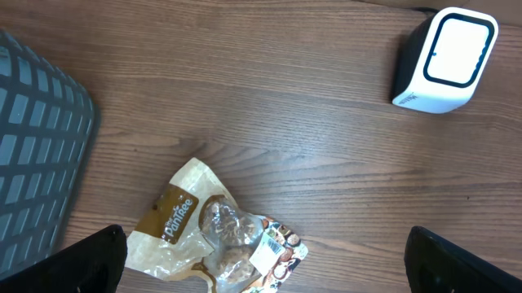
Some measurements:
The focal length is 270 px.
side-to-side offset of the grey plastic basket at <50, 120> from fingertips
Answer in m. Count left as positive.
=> 0.22
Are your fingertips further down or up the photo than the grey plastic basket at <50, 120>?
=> down
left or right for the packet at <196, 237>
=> left
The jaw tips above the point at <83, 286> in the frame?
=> yes
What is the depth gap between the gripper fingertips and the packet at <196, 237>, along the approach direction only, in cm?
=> 19
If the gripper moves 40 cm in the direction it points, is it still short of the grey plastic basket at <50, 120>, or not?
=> no
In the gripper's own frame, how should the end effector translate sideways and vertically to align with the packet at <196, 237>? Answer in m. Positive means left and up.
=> (0.09, -0.19)
